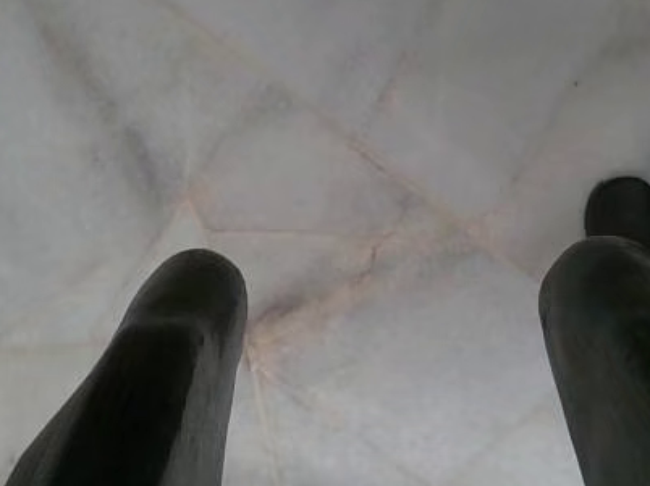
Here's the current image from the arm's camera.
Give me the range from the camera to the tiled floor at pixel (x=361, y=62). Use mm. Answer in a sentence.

The tiled floor at pixel (x=361, y=62) sits 583 mm from the camera.

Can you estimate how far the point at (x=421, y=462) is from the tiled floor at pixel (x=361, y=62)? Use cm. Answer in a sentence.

Taking depth into account, the tiled floor at pixel (x=361, y=62) and the point at (x=421, y=462) are 37.0 cm apart.

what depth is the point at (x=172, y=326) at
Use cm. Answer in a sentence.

The distance between the lens and the point at (x=172, y=326) is 7.8 cm.

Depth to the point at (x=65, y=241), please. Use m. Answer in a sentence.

The point at (x=65, y=241) lies at roughly 0.660 m from the camera.

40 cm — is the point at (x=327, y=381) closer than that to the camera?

no

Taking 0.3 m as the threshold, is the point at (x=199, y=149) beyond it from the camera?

yes

